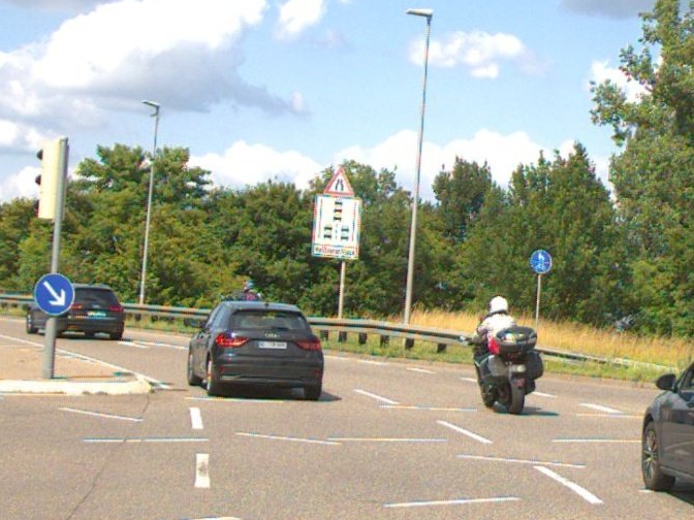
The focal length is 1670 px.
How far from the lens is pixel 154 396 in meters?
25.0

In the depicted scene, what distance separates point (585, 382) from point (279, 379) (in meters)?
10.6

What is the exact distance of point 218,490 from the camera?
13910 millimetres

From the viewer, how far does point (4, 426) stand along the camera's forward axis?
19291 millimetres

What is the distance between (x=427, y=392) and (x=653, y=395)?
4.62 m

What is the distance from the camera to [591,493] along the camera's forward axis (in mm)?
14653

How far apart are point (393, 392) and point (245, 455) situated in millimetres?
11618

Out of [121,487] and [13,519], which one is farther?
[121,487]

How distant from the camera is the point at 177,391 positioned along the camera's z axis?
2654 centimetres

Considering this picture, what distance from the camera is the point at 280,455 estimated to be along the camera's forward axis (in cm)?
1721

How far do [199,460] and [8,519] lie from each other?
4808 millimetres

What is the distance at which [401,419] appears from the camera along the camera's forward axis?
23.1 metres

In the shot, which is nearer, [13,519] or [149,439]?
[13,519]

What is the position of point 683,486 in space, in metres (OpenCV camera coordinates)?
(2.98, 1.92, 14.57)

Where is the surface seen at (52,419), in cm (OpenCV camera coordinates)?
(-348, 182, 2038)

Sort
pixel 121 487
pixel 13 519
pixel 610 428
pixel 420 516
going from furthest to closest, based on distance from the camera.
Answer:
pixel 610 428
pixel 121 487
pixel 420 516
pixel 13 519

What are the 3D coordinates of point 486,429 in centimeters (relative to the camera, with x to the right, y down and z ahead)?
(182, 212, 2173)

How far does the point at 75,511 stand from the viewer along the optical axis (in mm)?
12294

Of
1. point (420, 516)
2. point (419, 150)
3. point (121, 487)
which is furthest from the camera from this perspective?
point (419, 150)

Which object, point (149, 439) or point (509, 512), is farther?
point (149, 439)

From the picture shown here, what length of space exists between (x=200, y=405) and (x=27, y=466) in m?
8.46

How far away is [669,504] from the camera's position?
14.1 meters

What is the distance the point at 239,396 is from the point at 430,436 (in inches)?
252
